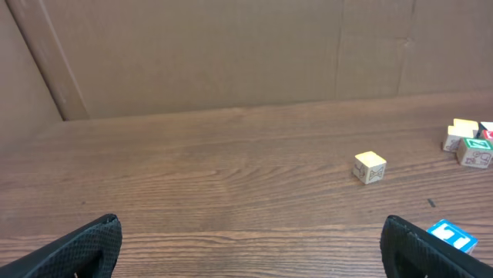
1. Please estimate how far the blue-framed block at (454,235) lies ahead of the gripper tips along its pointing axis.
The blue-framed block at (454,235): 9.6 cm.
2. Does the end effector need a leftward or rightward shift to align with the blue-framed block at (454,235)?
Right, judging by the image.
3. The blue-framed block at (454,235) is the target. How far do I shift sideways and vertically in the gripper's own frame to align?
It's 19.1 cm to the right and 10.7 cm down.
